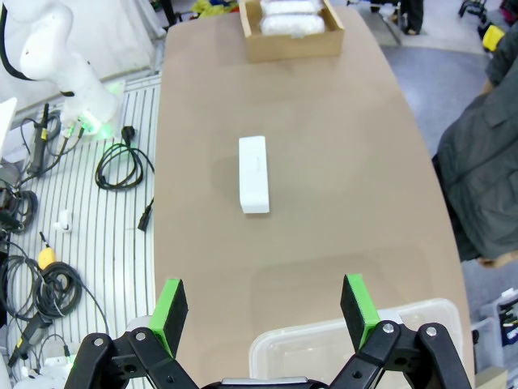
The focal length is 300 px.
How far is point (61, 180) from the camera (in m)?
0.77
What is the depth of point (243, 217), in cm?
55.3
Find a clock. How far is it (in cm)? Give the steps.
Location: (252, 173)
Edges: (251, 136), (255, 213)
Span in the image = sqrt((255 - 251)^2 + (213 - 136)^2) = 77 px
Real span: about 14.0 cm
Depth = focal length * real span / span in the image = 300 * 14.0 / 77 = 54.5 cm
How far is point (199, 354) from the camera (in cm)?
46.6
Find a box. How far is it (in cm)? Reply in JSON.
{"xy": [291, 44], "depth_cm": 64.9}
